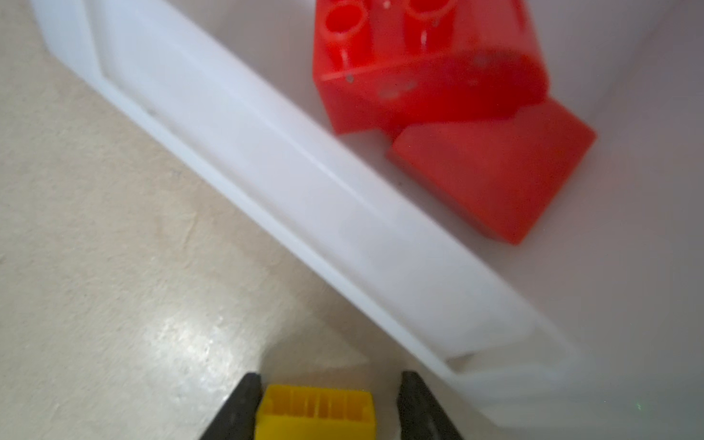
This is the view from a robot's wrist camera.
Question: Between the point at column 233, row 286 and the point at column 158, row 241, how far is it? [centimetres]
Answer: about 2.7 cm

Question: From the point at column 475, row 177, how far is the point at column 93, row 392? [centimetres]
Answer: about 12.8 cm

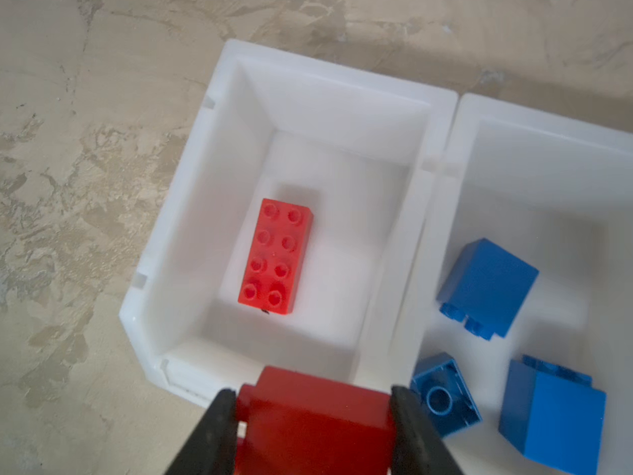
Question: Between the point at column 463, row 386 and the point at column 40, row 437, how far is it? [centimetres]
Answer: about 27.8 cm

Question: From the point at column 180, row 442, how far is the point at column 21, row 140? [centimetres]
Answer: about 25.9 cm

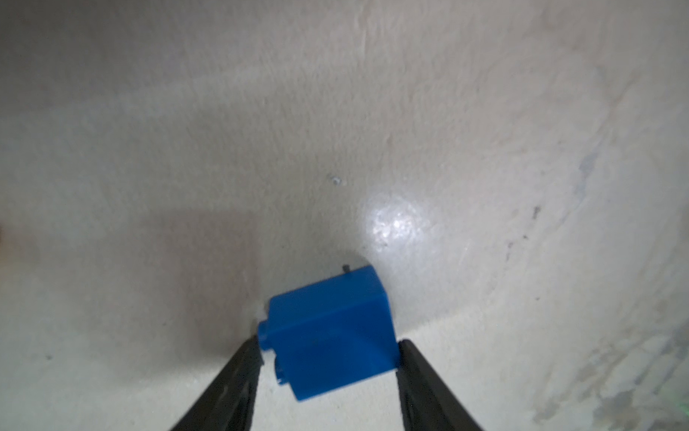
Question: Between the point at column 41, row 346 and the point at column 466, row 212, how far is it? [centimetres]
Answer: about 15.1 cm

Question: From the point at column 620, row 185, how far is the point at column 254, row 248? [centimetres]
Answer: about 13.4 cm

